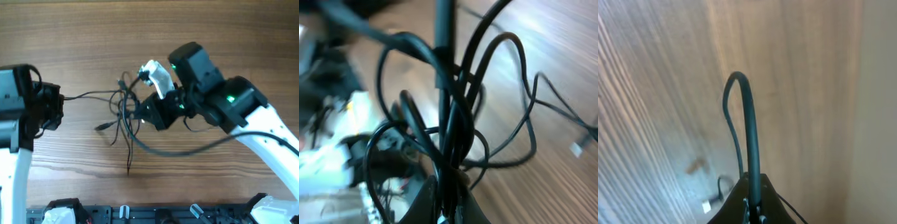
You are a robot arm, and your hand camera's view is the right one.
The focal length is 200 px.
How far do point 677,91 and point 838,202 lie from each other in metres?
0.727

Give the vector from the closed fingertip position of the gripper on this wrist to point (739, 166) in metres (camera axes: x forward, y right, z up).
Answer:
(0.316, -0.019, -0.077)

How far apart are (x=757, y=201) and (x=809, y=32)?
1.311ft

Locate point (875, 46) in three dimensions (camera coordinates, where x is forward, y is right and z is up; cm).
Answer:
(47.0, 30.7, 15.9)

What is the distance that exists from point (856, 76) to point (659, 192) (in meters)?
0.542

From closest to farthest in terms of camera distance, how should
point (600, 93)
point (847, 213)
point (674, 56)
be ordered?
point (600, 93), point (674, 56), point (847, 213)

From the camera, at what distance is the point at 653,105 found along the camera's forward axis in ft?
0.942

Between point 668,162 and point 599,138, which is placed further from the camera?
point 668,162

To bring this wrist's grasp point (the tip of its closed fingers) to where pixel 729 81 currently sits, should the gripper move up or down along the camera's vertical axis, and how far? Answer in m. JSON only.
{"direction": "up", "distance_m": 0.079}

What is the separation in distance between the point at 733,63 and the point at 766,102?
4.23 inches

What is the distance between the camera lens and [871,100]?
0.534 meters

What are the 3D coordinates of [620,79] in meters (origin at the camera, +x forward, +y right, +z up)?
(0.257, -0.158, 0.041)

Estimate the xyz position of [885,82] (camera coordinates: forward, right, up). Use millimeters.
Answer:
(483, 343, 74)

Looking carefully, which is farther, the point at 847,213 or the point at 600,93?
the point at 847,213

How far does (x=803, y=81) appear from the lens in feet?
1.424

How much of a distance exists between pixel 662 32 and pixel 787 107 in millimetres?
275

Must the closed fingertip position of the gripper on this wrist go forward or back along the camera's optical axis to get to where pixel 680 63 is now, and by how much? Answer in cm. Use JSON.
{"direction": "forward", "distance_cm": 19.4}

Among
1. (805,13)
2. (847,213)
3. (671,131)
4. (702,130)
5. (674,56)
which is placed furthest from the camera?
(847,213)

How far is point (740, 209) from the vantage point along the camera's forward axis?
62mm

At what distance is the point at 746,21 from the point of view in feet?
1.059

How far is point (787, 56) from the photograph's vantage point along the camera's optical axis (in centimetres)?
39.0

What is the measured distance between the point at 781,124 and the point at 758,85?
113 mm

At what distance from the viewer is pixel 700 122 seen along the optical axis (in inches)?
13.19

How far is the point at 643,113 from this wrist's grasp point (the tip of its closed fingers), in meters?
0.241

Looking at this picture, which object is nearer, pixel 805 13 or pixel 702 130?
pixel 702 130

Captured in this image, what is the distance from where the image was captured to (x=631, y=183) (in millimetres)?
306

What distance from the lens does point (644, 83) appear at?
0.273 m
